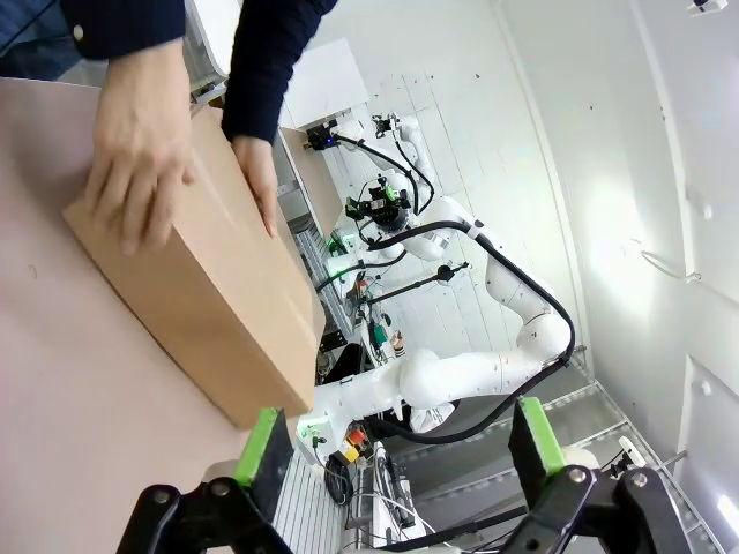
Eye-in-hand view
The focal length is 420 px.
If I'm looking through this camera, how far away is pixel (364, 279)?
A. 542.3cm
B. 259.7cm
B
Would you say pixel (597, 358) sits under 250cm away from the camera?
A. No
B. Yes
A
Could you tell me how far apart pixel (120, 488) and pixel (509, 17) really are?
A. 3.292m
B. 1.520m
A
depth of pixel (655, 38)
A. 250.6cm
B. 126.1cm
B
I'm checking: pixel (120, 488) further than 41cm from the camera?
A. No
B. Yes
A
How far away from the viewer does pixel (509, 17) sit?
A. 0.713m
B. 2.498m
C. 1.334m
B
